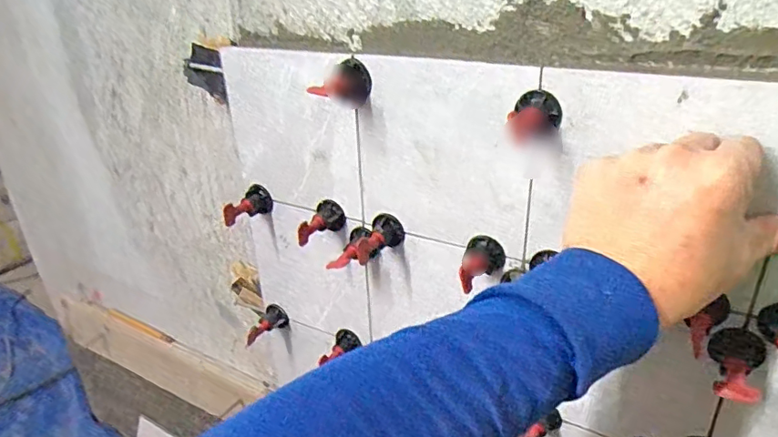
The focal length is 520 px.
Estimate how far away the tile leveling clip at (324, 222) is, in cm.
47.8
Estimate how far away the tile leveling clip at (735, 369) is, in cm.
33.3
